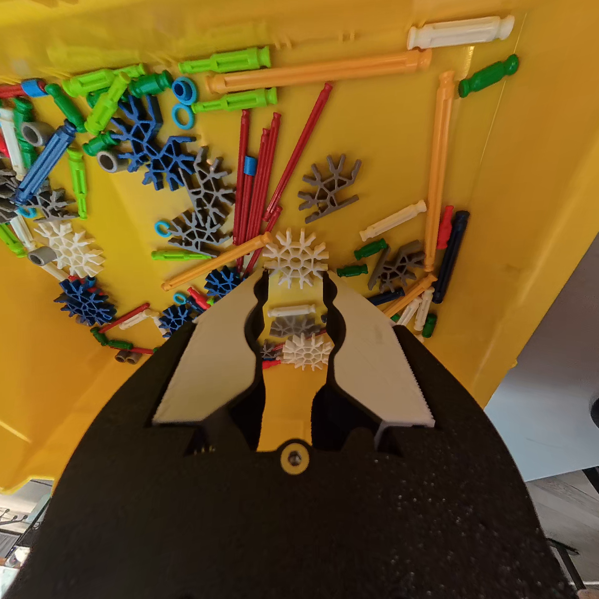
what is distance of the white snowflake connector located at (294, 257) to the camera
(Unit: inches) 5.8 inches
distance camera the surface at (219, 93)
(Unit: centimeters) 10.6 centimeters
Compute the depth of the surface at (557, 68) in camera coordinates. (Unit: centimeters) 7.7 centimeters
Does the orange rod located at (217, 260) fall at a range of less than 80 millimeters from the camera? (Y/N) N
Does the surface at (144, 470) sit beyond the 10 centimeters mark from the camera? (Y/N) N
